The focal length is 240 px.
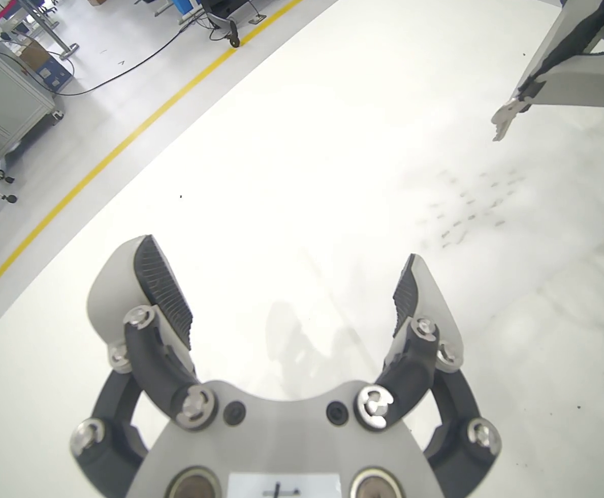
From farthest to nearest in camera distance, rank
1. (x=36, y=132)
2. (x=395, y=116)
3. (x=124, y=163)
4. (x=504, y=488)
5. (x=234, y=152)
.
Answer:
1. (x=36, y=132)
2. (x=124, y=163)
3. (x=234, y=152)
4. (x=395, y=116)
5. (x=504, y=488)

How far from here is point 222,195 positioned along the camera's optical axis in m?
0.292

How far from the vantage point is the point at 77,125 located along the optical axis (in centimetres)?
188.9

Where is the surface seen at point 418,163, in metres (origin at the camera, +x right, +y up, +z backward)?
(0.121, 0.089, -0.253)

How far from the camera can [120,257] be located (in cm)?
8.0

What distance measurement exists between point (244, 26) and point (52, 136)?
1.973 metres

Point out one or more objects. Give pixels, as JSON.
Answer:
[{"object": "key", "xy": [504, 123]}]

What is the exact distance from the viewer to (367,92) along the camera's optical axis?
30.2cm

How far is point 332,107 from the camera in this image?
30.5cm

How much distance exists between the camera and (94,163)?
160.9 cm

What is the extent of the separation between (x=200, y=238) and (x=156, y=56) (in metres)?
2.695

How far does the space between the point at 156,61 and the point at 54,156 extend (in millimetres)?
1189

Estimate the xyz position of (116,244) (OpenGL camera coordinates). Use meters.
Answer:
(-0.244, 0.005, -0.300)

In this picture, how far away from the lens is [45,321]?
0.280m

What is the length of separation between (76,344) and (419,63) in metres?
0.548

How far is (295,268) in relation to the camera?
241 mm

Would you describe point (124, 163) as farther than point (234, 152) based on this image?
Yes

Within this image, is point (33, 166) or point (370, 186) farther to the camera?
point (33, 166)
